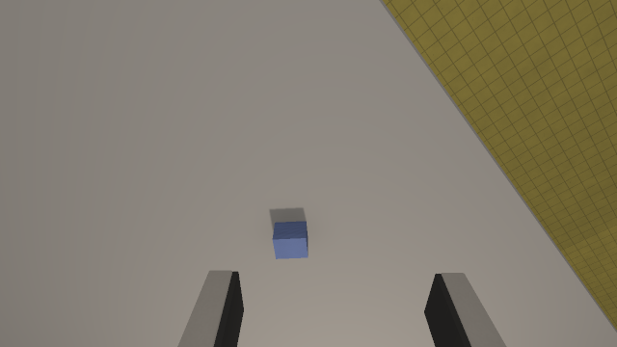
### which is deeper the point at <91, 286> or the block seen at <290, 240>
The point at <91, 286>

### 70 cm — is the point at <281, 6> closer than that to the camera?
Yes

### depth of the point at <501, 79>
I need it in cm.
~95.7 cm

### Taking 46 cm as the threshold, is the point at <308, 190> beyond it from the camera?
No

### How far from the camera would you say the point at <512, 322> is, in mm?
~499 mm

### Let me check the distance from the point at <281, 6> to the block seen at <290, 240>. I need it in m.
~0.231 m

